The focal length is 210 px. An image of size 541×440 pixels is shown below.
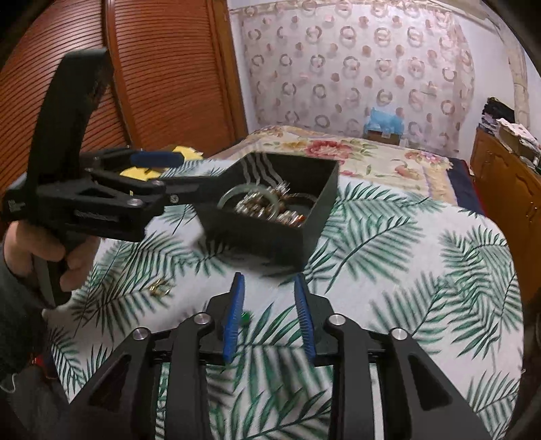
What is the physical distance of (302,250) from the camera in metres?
0.172

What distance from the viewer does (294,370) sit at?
12.6 centimetres

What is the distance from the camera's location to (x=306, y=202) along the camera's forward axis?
258 millimetres

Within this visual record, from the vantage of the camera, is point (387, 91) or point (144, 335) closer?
point (144, 335)

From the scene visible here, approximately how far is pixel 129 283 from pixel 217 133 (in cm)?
121.5

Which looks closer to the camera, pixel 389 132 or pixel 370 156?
pixel 370 156

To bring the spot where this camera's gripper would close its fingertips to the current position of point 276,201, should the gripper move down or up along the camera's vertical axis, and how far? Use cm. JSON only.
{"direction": "up", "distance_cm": 6.8}

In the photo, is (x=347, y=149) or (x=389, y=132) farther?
(x=389, y=132)

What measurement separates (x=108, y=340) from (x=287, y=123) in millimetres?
2303

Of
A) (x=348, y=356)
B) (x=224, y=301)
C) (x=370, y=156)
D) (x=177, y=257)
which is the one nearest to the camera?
(x=348, y=356)

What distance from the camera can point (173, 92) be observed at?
82.4 cm

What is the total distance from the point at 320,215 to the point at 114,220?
0.561 feet

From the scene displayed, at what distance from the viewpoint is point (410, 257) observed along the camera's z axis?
0.180 m

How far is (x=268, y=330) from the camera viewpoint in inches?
6.06

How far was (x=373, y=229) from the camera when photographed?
0.710 ft

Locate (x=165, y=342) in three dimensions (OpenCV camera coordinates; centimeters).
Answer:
(-4.1, 4.5, 6.7)

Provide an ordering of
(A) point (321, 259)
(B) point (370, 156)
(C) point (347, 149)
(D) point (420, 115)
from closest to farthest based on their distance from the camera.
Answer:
(A) point (321, 259), (B) point (370, 156), (C) point (347, 149), (D) point (420, 115)

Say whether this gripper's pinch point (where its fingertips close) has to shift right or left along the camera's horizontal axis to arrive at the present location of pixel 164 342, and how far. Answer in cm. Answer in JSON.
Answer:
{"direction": "left", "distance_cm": 4.3}

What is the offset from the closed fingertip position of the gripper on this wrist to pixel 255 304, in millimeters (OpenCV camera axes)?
(-13, 29, 44)

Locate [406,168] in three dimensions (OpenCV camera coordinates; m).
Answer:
(0.707, -0.311, 0.876)

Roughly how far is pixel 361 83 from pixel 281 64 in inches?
31.88

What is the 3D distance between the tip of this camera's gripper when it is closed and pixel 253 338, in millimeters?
57

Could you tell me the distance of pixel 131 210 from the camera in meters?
0.087

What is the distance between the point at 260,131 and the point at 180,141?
1.952ft

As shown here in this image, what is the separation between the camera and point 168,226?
0.277 metres

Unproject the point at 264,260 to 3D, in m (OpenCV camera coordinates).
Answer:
(-0.005, 0.033, 0.209)

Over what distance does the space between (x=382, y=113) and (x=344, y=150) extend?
0.982m
